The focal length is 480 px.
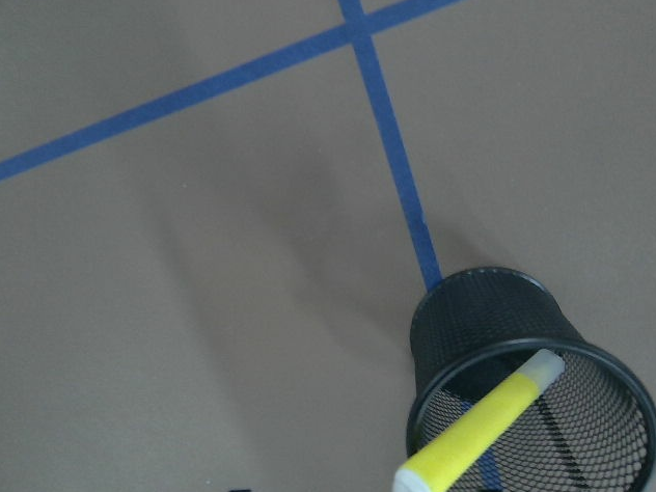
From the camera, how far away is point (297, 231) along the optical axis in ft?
0.886

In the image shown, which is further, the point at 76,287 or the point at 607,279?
the point at 76,287

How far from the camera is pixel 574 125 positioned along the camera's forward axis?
236 millimetres

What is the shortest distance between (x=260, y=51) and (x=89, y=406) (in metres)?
0.252

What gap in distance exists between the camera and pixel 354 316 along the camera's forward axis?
0.910ft

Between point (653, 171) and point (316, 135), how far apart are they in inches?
6.64

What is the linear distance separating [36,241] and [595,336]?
330 mm

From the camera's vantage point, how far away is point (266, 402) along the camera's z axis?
30.0 centimetres

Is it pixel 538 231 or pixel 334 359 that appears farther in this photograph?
pixel 334 359

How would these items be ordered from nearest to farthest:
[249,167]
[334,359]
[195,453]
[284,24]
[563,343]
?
[563,343]
[284,24]
[249,167]
[334,359]
[195,453]

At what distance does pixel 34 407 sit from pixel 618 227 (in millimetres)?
377

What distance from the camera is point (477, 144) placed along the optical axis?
24.5 centimetres

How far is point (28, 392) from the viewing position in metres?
0.326

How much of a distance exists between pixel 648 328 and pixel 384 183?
160 millimetres

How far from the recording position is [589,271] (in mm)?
252

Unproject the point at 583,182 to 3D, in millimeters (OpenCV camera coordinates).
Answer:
(128, -32, 242)

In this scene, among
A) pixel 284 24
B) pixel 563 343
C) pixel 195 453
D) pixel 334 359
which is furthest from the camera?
pixel 195 453

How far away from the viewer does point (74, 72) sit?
0.874 ft

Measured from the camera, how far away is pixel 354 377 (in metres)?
0.287

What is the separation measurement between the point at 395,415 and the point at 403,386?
0.066 feet

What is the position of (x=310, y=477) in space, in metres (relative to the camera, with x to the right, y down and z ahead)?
(-0.011, 0.149, 0.309)

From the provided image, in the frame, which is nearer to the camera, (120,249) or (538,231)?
(538,231)

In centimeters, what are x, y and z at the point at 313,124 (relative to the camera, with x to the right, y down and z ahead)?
(-0.7, -6.4, 25.4)
